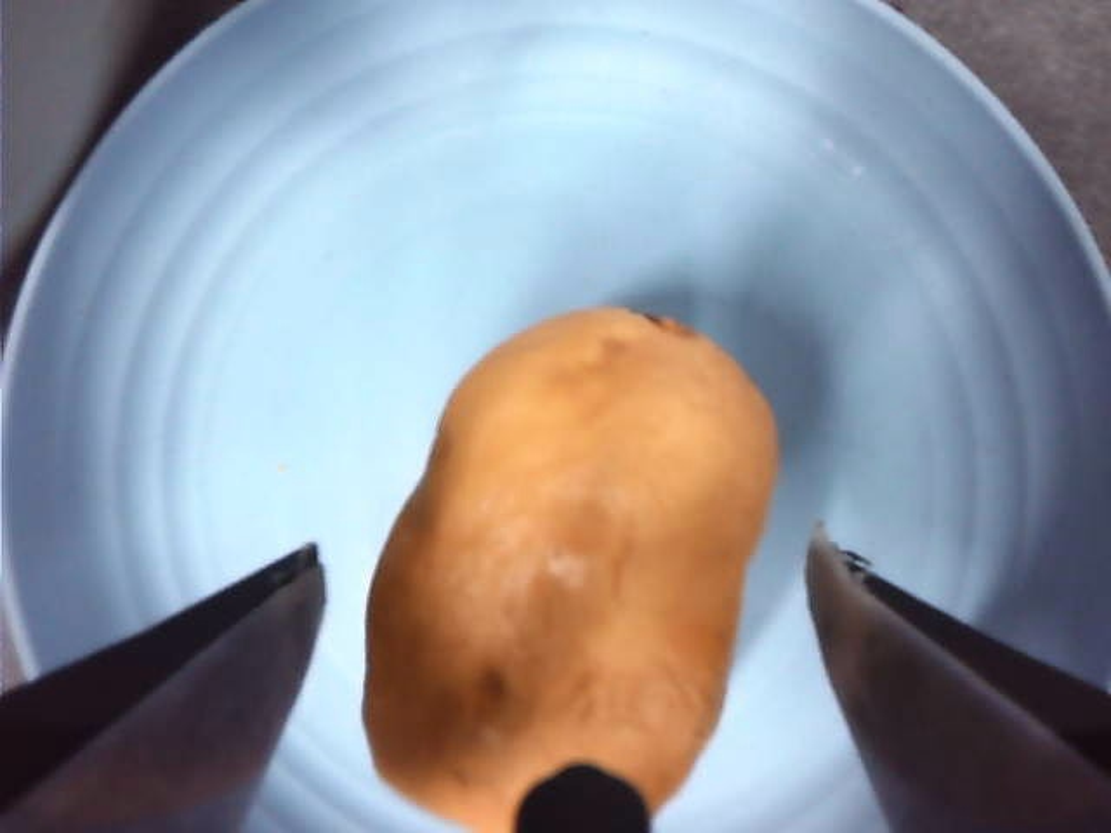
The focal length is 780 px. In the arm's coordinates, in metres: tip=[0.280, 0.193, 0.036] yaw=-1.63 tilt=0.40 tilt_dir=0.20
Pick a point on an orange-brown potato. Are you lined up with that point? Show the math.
Orange-brown potato: at (552, 611)
Where the gripper would land: (568, 565)
Error right in the picture ≈ 0.001 m
Error up in the picture ≈ 0.000 m
Picture right, in the arm's axes = (cos(yaw), sin(yaw)) = (cos(-1.63), sin(-1.63)) = (-0.059, -0.998)
Picture up, in the arm's axes = (-sin(yaw), cos(yaw)) = (0.998, -0.059)
Move = error right × picture right + error up × picture up = 0.001 × (-0.059, -0.998) + 0.000 × (0.998, -0.059) = (0.000, -0.001) m
Goal = tip + move = (0.280, 0.193) + (0.000, -0.001) = (0.280, 0.192) m
Distance to move = √(0.000² + (-0.001)²) = 0.001 m
Lined up (within 0.02 m)? 0.001 < 0.02, so yes
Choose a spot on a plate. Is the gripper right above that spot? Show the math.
Plate: at (349, 191)
Where the gripper would land: (568, 565)
Error right in the picture ≈ -0.045 m
Error up in the picture ≈ 0.068 m
Picture right, in the arm's axes = (cos(yaw), sin(yaw)) = (cos(-1.63), sin(-1.63)) = (-0.059, -0.998)
Picture up, in the arm's axes = (-sin(yaw), cos(yaw)) = (0.998, -0.059)
Move = error right × picture right + error up × picture up = -0.045 × (-0.059, -0.998) + 0.068 × (0.998, -0.059) = (0.071, 0.041) m
Goal = tip + move = (0.280, 0.193) + (0.071, 0.041) = (0.351, 0.234) m
Distance to move = √(0.071² + 0.041²) = 0.082 m
Lined up (within 0.02 m)? 0.082 ≥ 0.02, so no
